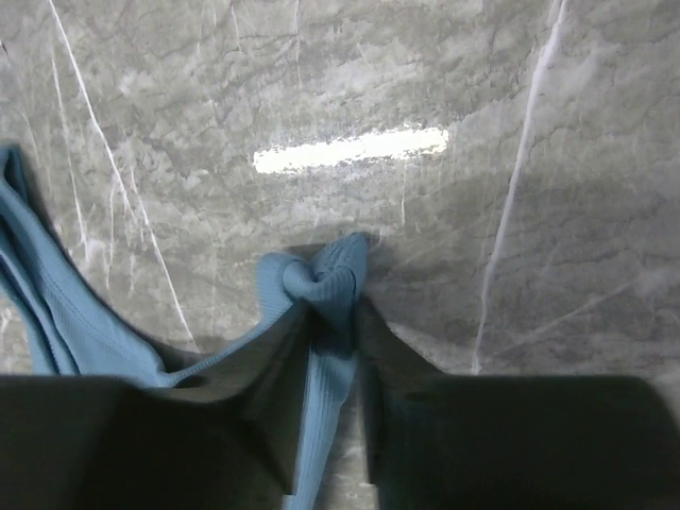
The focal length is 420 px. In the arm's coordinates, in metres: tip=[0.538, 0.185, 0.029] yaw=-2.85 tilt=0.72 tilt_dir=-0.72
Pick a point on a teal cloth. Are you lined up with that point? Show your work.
Teal cloth: at (77, 335)
Where the gripper would land if lowered straight down: (333, 304)
Gap right in the image ~ -0.161 m
Gap up in the image ~ -0.048 m
Image right, in the arm's axes = (cos(yaw), sin(yaw)) = (cos(-2.85), sin(-2.85)) = (-0.958, -0.287)
Image up, in the arm's axes = (-sin(yaw), cos(yaw)) = (0.287, -0.958)
Move = gap right * image right + gap up * image up = -0.161 * (-0.958, -0.287) + (-0.048) * (0.287, -0.958) = (0.140, 0.092) m
New position = tip + move = (0.538, 0.185) + (0.140, 0.092) = (0.678, 0.277) m
Length of the move = sqrt(0.140**2 + 0.092**2) = 0.168 m
Lined up (within 0.02 m)? 0.168 >= 0.02, so no
